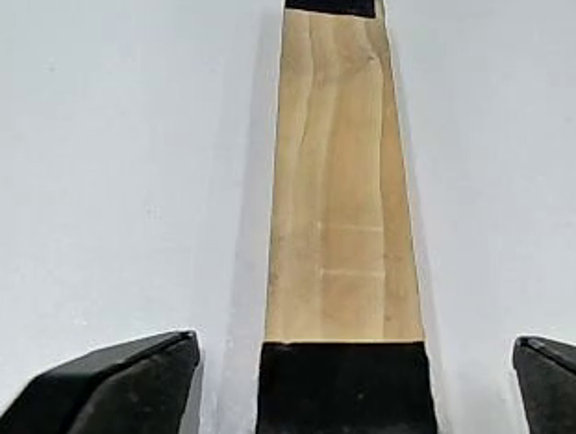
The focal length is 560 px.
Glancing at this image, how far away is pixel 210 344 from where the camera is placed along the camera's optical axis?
0.334 feet

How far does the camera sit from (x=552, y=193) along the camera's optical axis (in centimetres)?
12.1

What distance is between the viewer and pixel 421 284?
4.24 inches

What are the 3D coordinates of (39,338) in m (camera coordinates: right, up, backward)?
(-0.042, -0.021, -0.101)

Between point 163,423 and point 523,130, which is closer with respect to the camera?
point 163,423

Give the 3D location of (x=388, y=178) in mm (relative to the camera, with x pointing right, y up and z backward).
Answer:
(19, 7, -109)

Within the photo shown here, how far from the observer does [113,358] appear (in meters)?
0.084

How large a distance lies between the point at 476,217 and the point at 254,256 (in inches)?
1.86

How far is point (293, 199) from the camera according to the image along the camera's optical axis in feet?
0.349

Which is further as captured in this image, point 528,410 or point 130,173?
point 130,173

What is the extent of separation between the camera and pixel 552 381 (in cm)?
7.5

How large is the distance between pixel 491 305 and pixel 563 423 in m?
0.035

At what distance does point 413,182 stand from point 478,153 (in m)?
0.018

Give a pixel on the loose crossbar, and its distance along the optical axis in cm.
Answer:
[339,223], 10.3 cm

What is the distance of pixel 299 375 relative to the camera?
83 mm

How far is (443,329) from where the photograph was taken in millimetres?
101

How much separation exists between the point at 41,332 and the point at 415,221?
0.073 m

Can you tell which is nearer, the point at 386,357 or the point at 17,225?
the point at 386,357
